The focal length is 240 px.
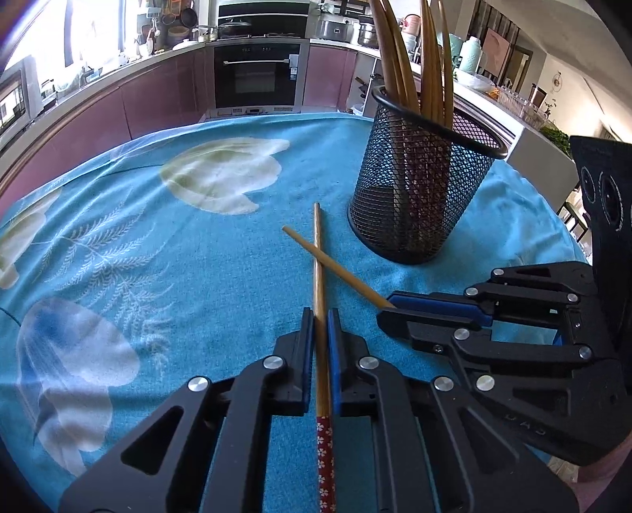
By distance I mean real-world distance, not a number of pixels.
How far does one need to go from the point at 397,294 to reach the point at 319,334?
4.8 cm

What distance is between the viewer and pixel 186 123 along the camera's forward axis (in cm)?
143.5

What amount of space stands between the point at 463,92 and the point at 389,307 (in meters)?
0.849

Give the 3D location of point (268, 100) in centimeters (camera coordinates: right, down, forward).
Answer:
(-47.2, -145.9, 192.1)

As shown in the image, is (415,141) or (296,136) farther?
(296,136)

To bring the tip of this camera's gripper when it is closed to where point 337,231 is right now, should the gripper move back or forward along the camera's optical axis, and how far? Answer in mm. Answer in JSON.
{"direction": "forward", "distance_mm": 44}

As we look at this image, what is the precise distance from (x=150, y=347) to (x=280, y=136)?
0.241 m

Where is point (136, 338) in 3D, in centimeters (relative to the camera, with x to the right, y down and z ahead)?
(-10.4, 4.8, 10.4)

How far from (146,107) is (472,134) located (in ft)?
4.346

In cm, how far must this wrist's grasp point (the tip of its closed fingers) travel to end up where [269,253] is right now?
5.3

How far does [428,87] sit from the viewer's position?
0.125m

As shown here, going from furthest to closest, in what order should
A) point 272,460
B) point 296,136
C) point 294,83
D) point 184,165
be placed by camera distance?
point 294,83
point 296,136
point 184,165
point 272,460

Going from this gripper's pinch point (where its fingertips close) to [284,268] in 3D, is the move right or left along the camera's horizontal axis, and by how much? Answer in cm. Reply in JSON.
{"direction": "left", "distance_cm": 2.1}

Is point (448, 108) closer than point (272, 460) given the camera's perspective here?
No

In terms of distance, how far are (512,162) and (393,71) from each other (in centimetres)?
62.8

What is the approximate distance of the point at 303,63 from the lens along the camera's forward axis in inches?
64.87

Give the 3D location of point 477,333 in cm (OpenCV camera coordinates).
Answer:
(7.2, 3.5, 8.9)

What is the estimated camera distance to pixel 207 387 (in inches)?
2.51

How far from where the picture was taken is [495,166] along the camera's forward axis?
1.050 feet

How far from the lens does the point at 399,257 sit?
16.0 centimetres

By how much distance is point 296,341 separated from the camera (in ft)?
0.318

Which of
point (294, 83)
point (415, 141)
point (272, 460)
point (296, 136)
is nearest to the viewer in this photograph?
point (272, 460)

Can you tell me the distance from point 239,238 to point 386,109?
0.397ft

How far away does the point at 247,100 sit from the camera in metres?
1.877

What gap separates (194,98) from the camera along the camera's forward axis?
152.1 centimetres

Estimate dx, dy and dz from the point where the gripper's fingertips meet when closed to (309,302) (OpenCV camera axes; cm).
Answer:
(-0.5, -0.8, 0.6)
